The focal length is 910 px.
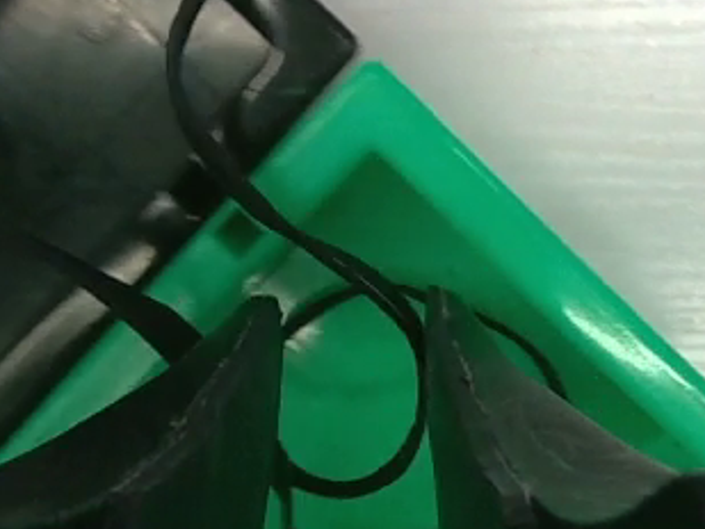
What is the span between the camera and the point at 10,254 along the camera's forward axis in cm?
23.1

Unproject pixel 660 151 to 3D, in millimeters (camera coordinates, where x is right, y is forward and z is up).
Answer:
(73, 211, 27)

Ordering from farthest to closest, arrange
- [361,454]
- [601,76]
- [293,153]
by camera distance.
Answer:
[361,454] → [601,76] → [293,153]

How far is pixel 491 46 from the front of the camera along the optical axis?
0.692 feet

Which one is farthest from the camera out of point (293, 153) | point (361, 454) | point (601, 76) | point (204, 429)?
point (361, 454)

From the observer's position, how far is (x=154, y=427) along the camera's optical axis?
0.092 m

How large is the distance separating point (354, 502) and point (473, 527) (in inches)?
6.24

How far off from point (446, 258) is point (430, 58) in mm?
48

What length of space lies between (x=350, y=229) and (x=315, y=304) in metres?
0.021

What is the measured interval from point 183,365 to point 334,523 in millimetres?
135

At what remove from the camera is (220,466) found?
3.87 inches

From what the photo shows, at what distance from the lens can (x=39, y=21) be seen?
220mm

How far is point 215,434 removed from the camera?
95 mm

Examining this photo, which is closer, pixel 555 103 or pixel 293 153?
pixel 293 153

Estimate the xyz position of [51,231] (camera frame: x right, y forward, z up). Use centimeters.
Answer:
(-7.6, 22.9, 0.9)

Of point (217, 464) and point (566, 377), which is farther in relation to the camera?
point (566, 377)

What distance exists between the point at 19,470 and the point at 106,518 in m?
0.021

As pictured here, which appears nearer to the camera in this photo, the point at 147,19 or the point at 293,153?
the point at 293,153

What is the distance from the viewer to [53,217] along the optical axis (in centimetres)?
22.8

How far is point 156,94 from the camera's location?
219 mm

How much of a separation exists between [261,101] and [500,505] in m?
0.090

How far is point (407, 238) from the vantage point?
0.218 metres

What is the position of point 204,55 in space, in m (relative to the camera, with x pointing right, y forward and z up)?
(-0.036, 0.216, 0.050)
